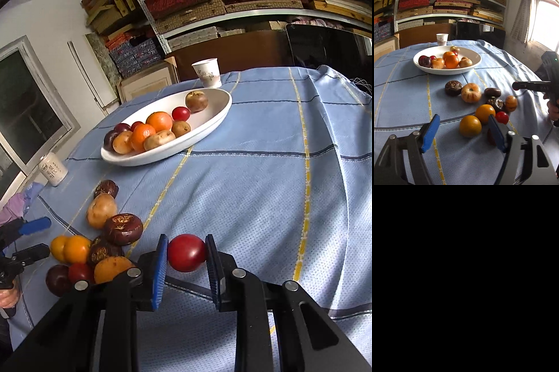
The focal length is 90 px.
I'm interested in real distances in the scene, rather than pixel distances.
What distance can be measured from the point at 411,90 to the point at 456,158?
19.4 centimetres

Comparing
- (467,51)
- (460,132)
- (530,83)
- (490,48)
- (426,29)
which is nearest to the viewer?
(460,132)

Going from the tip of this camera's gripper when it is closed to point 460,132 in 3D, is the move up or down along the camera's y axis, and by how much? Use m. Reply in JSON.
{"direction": "down", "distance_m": 0.035}

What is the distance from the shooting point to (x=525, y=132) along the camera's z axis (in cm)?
14.8

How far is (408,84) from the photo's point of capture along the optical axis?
212 mm

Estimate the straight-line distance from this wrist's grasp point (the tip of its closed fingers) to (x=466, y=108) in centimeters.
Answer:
5.6

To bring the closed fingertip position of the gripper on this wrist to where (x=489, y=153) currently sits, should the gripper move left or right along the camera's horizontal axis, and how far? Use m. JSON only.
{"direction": "right", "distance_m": 0.044}

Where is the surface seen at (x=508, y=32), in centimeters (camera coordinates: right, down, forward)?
(82.3, -117.6, 127.3)

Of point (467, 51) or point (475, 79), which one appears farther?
point (467, 51)

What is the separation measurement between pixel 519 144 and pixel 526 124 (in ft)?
0.501

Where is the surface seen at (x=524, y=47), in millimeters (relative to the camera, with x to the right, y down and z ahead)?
(1023, -789, 1153)

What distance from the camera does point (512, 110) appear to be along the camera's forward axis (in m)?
0.175

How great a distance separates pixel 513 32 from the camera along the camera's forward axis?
3.763ft

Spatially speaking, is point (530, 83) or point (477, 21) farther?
point (477, 21)

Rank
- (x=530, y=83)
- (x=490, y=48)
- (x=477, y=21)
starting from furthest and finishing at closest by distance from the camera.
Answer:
(x=477, y=21) > (x=490, y=48) > (x=530, y=83)

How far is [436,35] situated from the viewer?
1031mm

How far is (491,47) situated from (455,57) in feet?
1.502

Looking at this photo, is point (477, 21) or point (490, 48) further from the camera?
point (477, 21)

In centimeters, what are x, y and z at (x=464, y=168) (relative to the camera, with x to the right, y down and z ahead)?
(-0.2, 11.5, 9.6)

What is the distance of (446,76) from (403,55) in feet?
1.157

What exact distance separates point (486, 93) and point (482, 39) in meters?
1.391

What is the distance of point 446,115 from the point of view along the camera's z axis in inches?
6.59

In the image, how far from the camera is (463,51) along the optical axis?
38.4 centimetres

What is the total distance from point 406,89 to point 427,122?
0.397ft

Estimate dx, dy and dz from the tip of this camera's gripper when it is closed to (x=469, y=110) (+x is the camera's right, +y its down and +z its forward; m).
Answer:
(0.010, 0.000, 0.054)

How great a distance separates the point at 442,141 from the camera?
0.418 feet

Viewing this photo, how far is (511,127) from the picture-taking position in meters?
0.158
